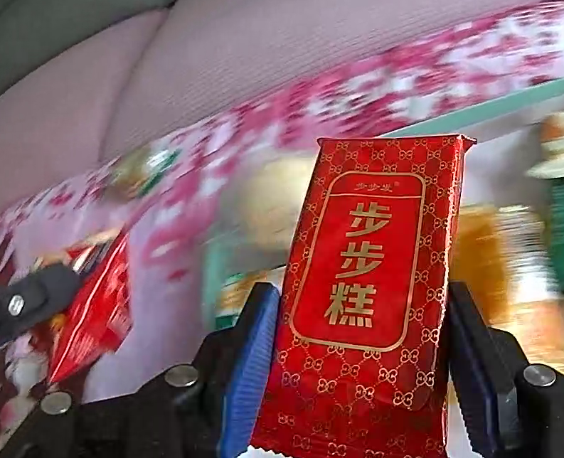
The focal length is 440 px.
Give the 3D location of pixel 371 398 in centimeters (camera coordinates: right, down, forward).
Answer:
(2.2, 4.4, 10.6)

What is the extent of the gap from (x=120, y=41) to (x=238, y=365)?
2.881 ft

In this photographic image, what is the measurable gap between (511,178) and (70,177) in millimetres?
527

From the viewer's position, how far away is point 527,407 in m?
0.072

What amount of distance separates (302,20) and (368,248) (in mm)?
411

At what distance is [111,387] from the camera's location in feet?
0.938

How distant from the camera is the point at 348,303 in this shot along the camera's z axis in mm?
119

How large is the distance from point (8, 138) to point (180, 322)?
0.676 meters

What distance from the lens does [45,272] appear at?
0.160m

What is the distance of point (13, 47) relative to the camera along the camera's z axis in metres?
0.930

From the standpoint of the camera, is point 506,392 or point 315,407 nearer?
point 506,392

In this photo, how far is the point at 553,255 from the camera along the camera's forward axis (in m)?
0.179

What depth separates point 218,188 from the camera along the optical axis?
1.164 feet

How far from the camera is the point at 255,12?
51.4 cm

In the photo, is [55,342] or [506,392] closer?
[506,392]

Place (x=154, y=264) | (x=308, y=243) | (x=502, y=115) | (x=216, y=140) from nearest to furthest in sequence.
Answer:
(x=308, y=243) < (x=502, y=115) < (x=154, y=264) < (x=216, y=140)

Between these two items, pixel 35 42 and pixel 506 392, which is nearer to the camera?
pixel 506 392

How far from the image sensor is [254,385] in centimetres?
10.1

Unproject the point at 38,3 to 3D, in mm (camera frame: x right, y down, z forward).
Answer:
(-650, -535, 883)

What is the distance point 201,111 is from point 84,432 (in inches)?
16.47

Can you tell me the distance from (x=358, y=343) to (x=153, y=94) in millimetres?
496

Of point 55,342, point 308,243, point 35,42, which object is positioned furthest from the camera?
point 35,42

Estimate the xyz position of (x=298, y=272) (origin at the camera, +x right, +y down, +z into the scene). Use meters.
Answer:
(0.005, 0.013, 0.131)
